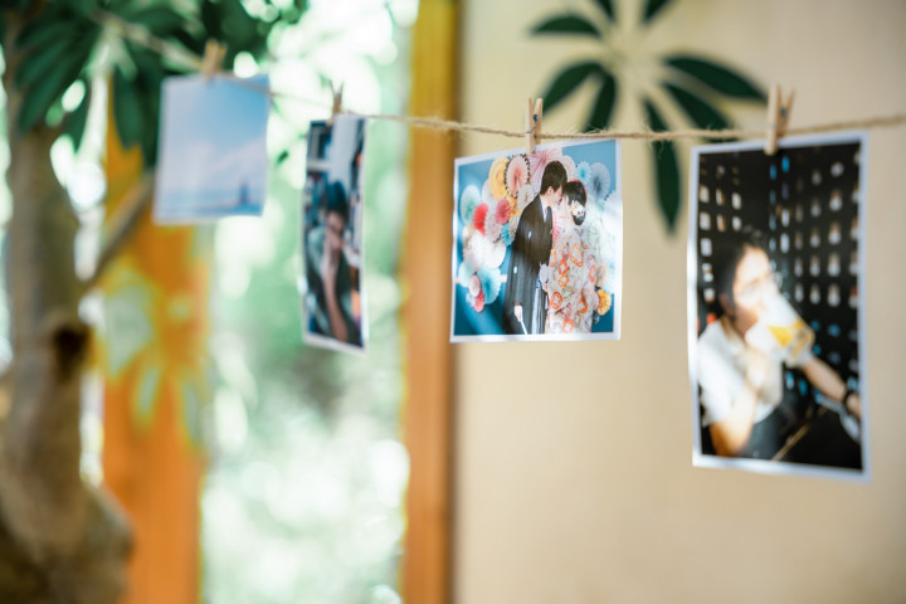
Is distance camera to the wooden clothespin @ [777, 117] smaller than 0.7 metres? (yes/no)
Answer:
Yes.
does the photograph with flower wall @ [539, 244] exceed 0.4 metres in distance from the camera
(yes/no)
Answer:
Yes.
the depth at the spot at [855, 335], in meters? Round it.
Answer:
~0.49 metres.
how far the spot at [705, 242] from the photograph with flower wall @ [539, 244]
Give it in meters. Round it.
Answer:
~0.08 metres.
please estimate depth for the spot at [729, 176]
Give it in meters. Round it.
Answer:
~0.52 metres.
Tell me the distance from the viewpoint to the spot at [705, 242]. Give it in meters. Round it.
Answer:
~0.53 metres.
